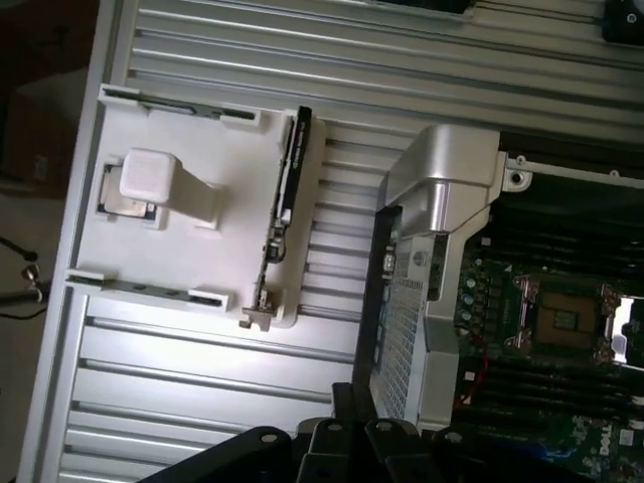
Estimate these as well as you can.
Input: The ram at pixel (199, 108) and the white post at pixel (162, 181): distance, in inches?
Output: 6.1 in
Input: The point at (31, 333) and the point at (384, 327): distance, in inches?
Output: 52.3 in
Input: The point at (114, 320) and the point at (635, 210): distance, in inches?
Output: 17.9 in
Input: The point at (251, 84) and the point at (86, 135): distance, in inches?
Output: 6.5 in
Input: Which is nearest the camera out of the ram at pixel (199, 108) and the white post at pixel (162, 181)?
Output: the white post
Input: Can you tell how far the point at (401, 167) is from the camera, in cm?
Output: 26.5 cm
